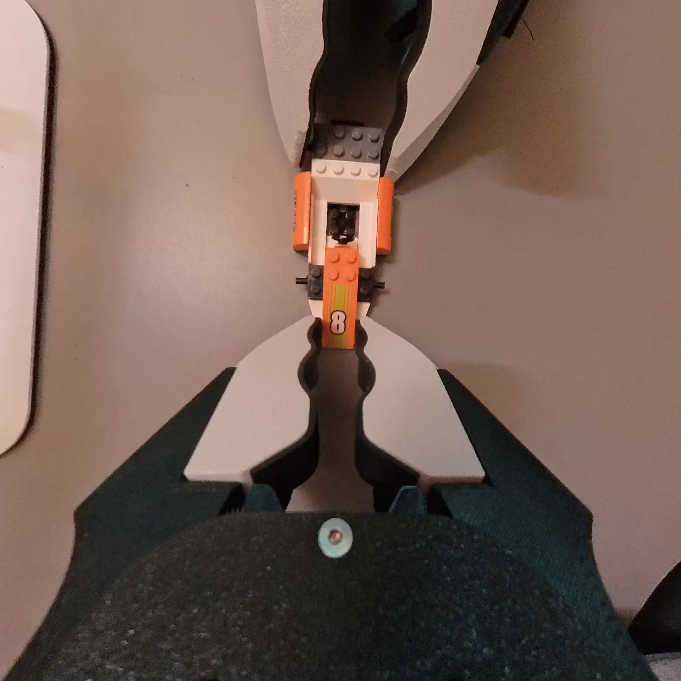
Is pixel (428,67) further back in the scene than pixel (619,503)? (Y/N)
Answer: N.
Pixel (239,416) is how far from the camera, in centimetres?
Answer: 7.6 cm.
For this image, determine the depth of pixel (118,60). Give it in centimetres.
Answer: 14.0 cm.
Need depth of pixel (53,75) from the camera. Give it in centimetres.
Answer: 13.8 cm.
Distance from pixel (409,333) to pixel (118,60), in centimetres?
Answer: 19.8 cm.
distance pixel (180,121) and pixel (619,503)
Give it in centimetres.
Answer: 31.5 cm.
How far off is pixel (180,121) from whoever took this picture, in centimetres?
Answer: 14.3 cm.
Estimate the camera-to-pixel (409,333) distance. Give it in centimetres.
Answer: 15.4 cm.
